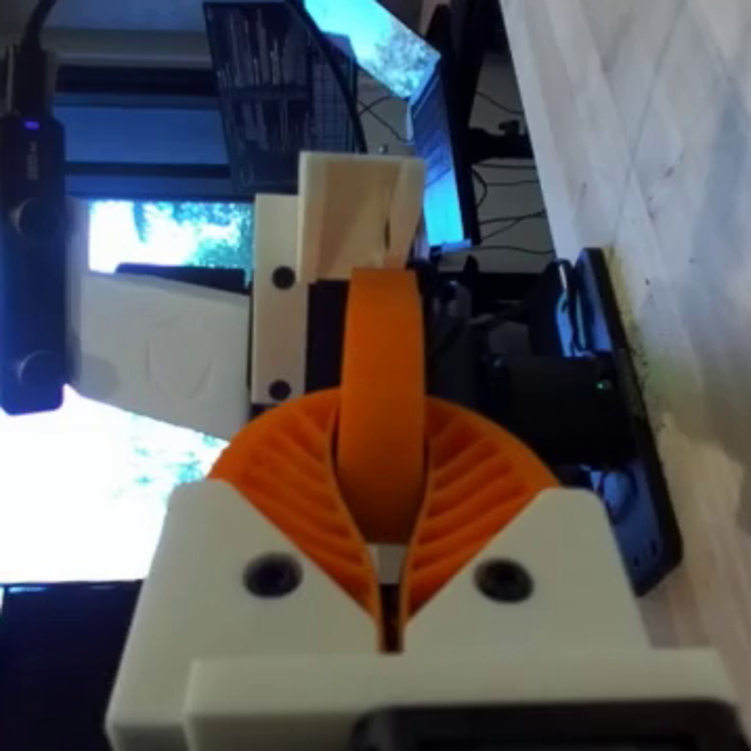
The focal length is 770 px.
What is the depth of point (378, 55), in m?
1.119
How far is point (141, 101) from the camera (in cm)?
312.1
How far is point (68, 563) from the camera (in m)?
2.201
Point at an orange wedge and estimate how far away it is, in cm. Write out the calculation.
Pixel: (378, 374)
Edge pixels: (340, 403), (424, 407)
Span in the image = sqrt((424 - 340)**2 + (407 - 403)**2) = 84 px
Real span ~ 1.6 cm
Distance from the camera = focal length * real span / span in the image = 770 * 1.6 / 84 = 14.7 cm
